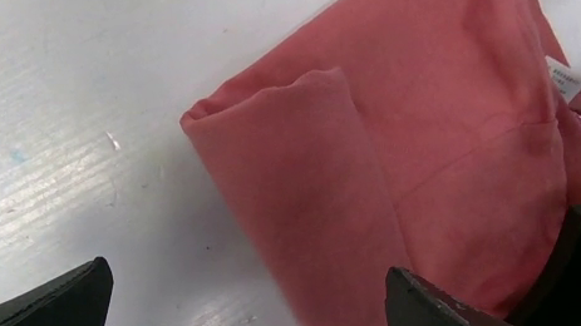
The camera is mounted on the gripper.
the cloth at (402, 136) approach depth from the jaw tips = 0.098 m
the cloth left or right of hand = right
